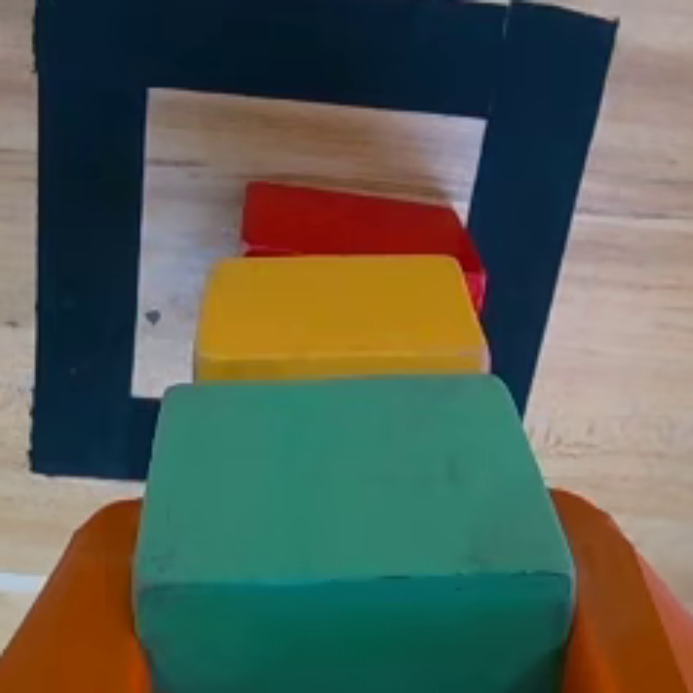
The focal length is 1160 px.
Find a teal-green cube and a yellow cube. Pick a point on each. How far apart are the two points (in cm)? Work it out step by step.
Teal-green cube: at (358, 565), depth ≈ 11.0 cm
Yellow cube: at (285, 317), depth ≈ 15.5 cm
Offset across the image ≈ 3.0 cm
Depth offset = 15.5 − 11.0 = 4.5 cm
Total distance = √(offset across the image² + depth offset²) = √(3.0² + 4.5²) = 5.4 cm
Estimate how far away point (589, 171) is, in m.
0.216
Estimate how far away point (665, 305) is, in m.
0.229
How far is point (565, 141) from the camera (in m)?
0.213
